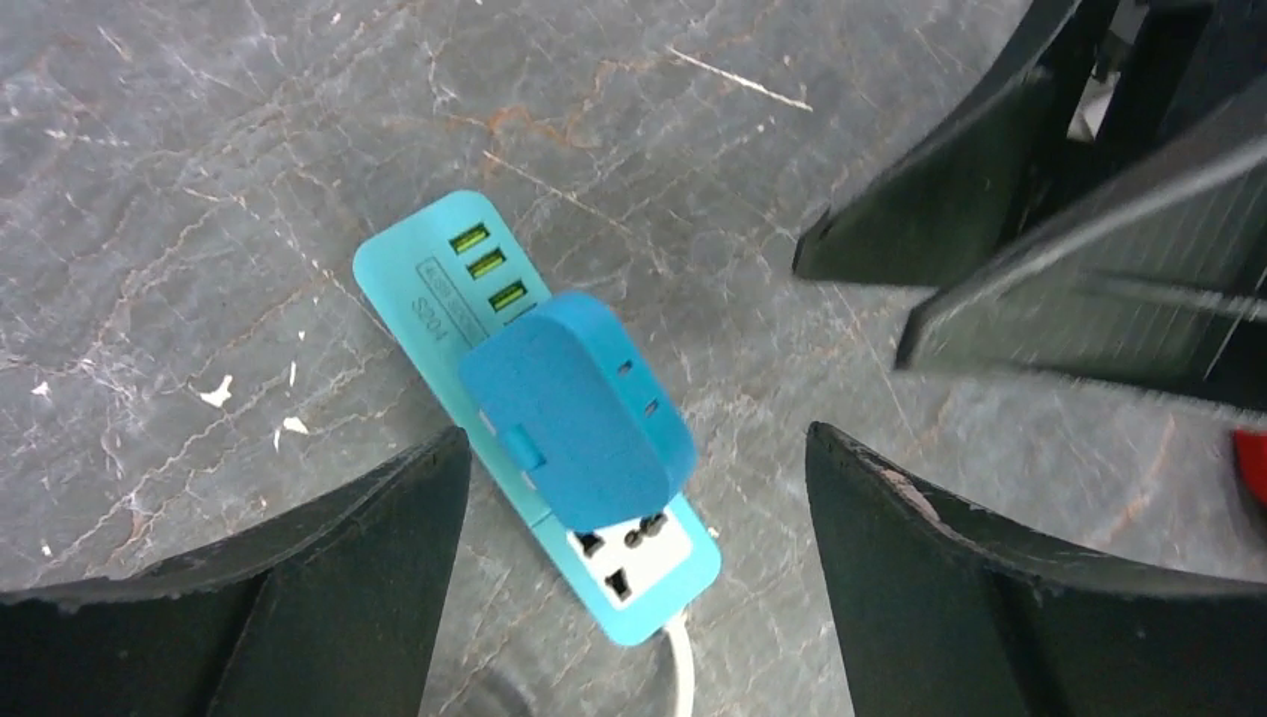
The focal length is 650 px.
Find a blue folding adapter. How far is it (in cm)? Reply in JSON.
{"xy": [525, 357], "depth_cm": 17.3}
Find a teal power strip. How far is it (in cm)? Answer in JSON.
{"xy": [450, 283], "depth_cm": 20.3}
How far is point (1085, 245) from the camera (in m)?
0.126
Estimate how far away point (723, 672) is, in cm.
25.9
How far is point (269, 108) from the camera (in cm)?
21.6
